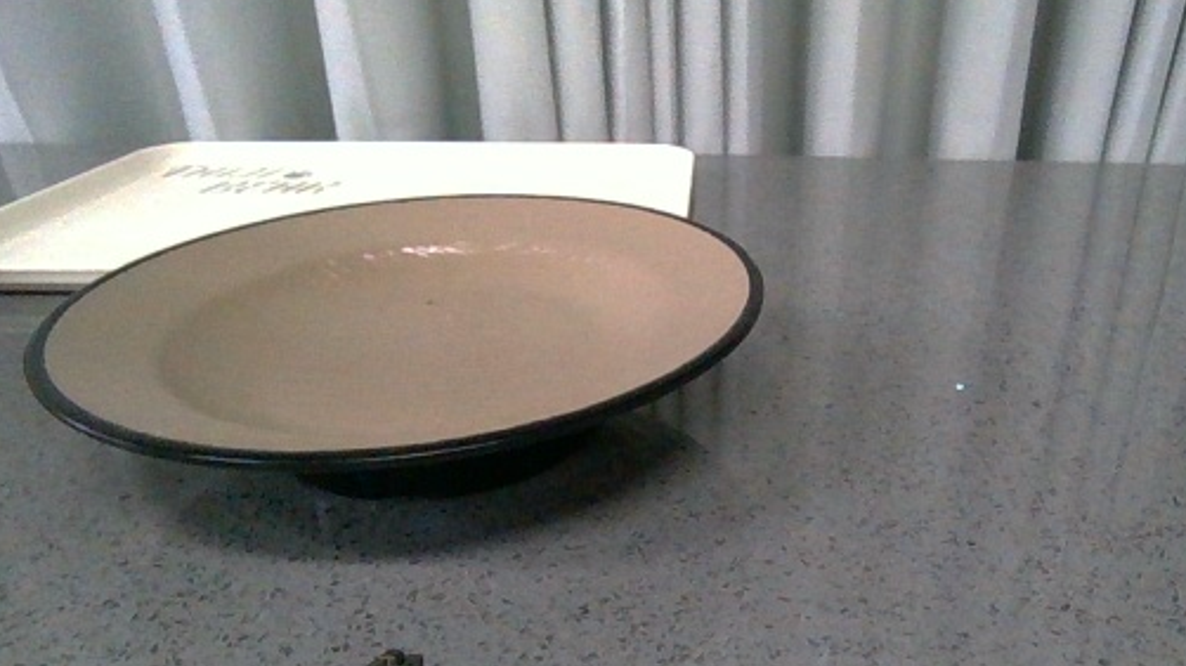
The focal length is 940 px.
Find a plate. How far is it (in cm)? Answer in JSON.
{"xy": [419, 329], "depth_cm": 35.4}
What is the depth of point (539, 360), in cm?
33.0
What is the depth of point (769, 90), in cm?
68.1
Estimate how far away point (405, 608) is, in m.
0.244
